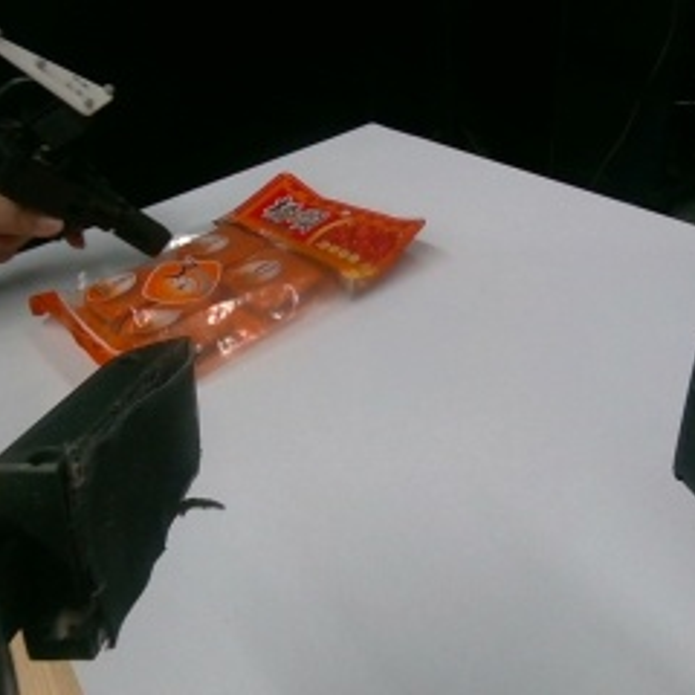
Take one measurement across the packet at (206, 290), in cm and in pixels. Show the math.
True size ≈ 24.0 cm
Endpoints: (86, 350), (369, 211)
Apparent size = √((369 - 86)² + (350 - 211)²) = 315 px
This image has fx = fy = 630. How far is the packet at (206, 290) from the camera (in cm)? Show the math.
Depth = focal length × true size / apparent size = 630 × 24.0 / 315 = 48.0 cm
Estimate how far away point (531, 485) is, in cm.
31.0
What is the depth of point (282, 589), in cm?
27.8
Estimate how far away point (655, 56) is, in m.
1.398
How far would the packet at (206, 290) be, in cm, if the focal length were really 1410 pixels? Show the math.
Depth = focal length × true size / apparent size = 1410 × 24.0 / 315 = 107.4 cm
